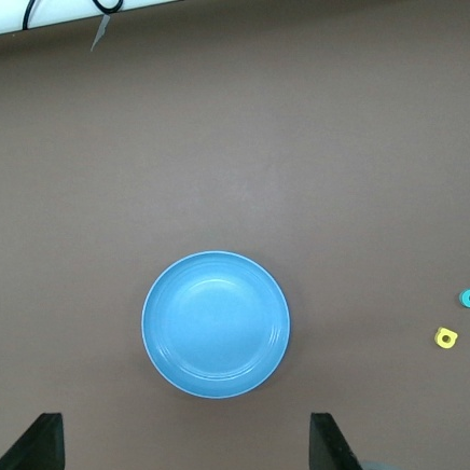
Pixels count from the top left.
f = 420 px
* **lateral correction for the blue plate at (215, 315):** Right.
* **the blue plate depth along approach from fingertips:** 0.41 metres.
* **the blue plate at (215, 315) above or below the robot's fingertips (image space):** Above.
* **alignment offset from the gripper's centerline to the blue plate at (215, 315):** Right by 0.01 metres, down by 0.04 metres.
